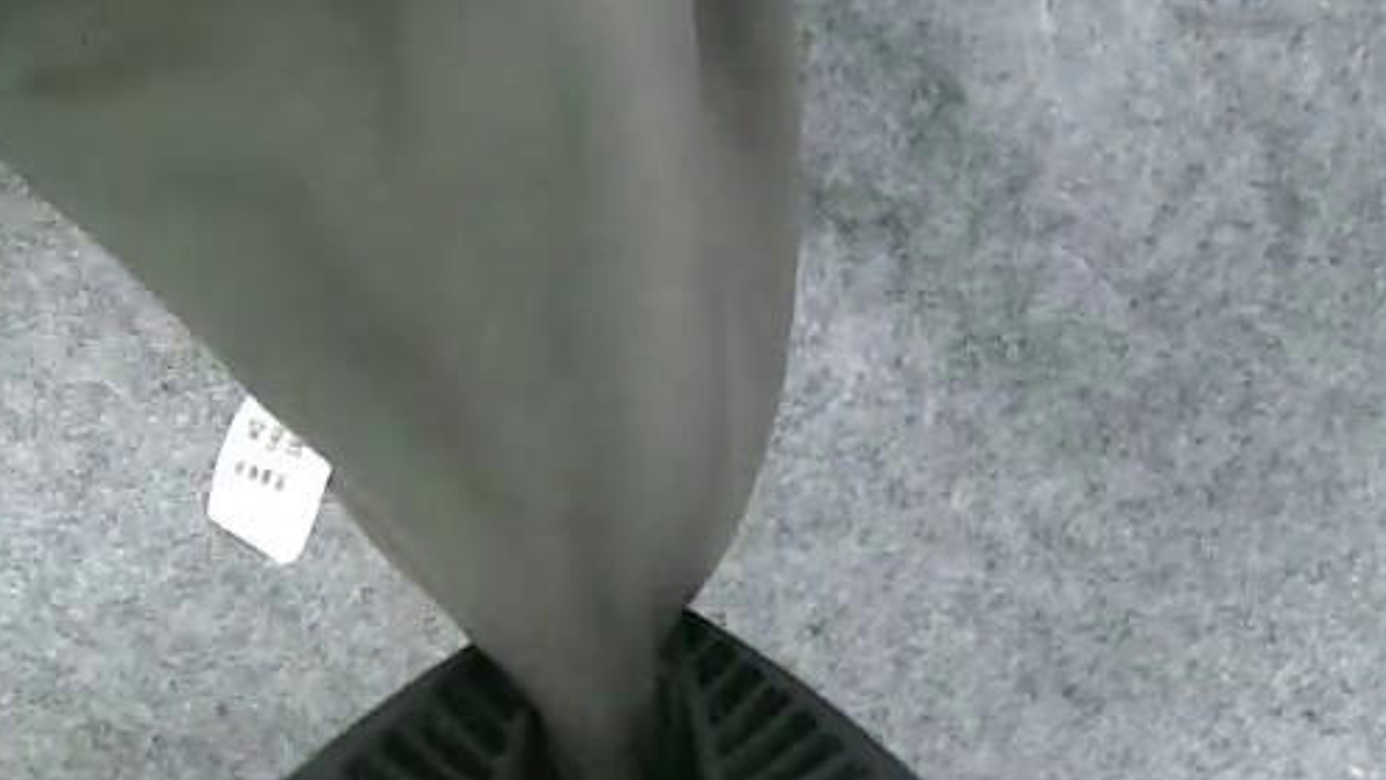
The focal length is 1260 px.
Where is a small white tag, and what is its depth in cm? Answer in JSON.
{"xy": [269, 482], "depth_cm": 23.4}
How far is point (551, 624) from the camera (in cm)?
13.1
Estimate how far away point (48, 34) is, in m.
0.167
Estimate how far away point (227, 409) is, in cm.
23.2
